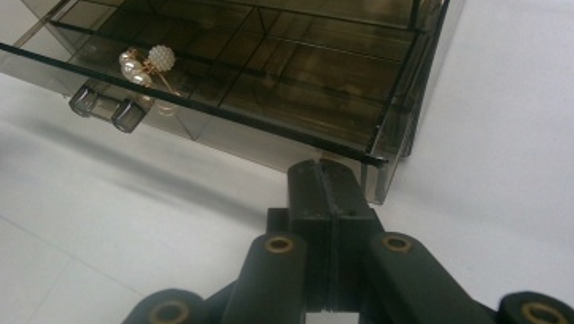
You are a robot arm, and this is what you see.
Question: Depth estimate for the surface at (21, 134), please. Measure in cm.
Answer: 22.3 cm

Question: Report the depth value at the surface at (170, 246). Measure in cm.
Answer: 16.5 cm

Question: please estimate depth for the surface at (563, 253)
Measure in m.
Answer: 0.134 m

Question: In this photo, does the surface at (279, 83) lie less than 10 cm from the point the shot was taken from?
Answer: No

